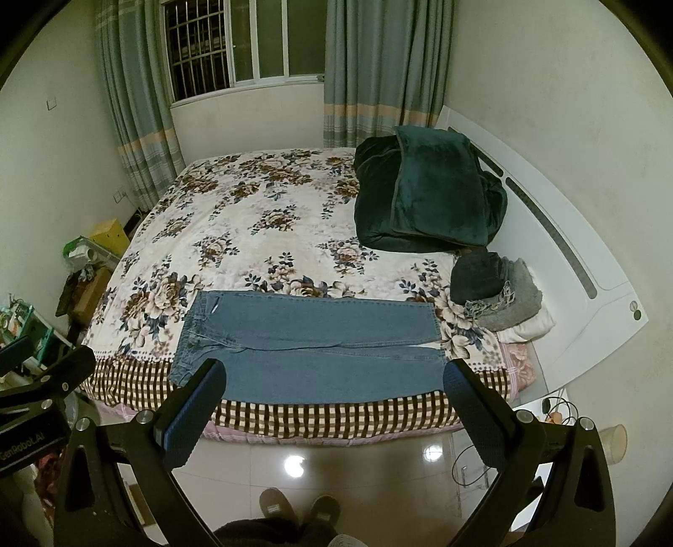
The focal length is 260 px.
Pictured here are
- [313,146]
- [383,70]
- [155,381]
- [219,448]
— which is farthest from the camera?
[313,146]

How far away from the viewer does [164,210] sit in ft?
3.890

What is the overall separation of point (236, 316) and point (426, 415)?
26.48 inches

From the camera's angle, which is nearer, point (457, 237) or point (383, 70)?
point (457, 237)

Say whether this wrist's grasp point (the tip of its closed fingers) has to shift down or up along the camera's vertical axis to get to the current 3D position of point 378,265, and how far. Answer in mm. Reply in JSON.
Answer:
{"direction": "up", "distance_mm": 118}

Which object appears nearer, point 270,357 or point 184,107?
point 270,357

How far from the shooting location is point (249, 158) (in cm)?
151.8

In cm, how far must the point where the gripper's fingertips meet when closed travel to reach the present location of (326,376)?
61.4

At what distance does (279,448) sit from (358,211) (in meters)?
1.085

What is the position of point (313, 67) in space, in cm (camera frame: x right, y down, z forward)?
(-18.3, -160.3, 136.4)

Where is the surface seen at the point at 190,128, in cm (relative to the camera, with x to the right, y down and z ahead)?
(-119.8, -126.9, 151.6)

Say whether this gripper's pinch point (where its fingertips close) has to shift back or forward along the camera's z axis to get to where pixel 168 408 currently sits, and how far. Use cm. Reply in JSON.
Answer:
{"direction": "back", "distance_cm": 5.2}

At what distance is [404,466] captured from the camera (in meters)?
0.875

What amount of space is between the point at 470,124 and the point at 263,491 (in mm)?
2199

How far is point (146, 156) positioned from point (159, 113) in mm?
371

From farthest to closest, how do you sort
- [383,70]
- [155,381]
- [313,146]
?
[313,146] > [383,70] > [155,381]

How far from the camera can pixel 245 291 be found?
0.869 m

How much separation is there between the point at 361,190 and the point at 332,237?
26.0 centimetres

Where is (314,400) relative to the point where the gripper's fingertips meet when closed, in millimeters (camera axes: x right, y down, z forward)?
(-69, 279, 527)

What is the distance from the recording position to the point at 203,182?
1.335 meters

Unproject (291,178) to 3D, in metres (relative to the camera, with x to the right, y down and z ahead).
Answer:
(-0.263, -0.601, 1.323)

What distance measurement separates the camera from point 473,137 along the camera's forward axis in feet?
3.837

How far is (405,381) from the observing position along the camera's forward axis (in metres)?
0.699

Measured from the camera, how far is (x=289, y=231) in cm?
106.9

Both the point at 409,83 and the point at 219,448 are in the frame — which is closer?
the point at 219,448

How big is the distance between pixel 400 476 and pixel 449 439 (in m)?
0.283

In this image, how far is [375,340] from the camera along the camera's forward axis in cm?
78.2
